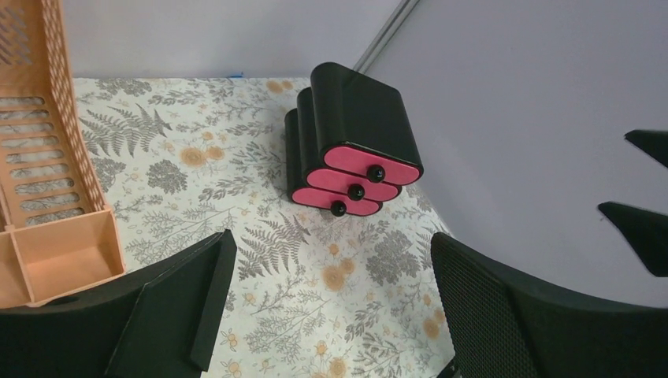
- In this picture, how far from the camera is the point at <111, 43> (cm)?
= 51.6
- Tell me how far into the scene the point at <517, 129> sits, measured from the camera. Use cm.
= 73.4
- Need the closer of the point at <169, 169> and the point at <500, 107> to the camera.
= point at <169, 169>
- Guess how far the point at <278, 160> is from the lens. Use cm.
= 66.2
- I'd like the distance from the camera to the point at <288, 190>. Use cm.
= 60.2
